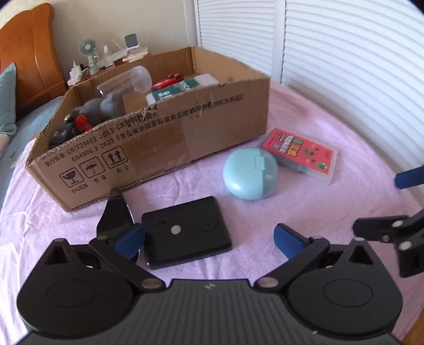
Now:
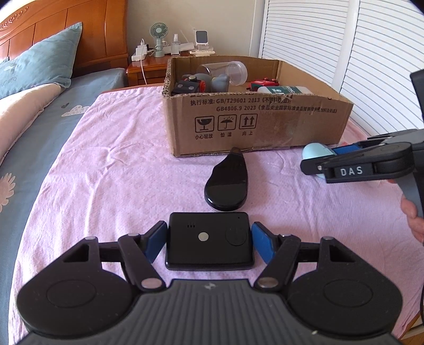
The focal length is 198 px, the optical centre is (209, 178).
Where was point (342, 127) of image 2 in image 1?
[263, 113]
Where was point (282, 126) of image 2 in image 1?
[164, 145]
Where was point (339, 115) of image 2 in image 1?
[249, 100]
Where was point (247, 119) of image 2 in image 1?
[111, 155]
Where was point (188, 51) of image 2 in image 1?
[121, 59]
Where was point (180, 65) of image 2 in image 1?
[84, 90]
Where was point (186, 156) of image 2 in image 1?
[77, 209]
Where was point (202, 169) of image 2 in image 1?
[90, 222]
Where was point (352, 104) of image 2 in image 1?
[267, 79]
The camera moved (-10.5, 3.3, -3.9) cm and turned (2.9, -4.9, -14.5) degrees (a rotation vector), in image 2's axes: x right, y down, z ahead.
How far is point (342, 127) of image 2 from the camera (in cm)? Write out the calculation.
Match in image 1: (263, 113)
Lens distortion: too large to triangulate
Depth by eye ≈ 23.1 cm
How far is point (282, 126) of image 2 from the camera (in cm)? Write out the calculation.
Match in image 1: (164, 145)
Lens distortion: too large to triangulate
Depth by eye ≈ 21.7 cm
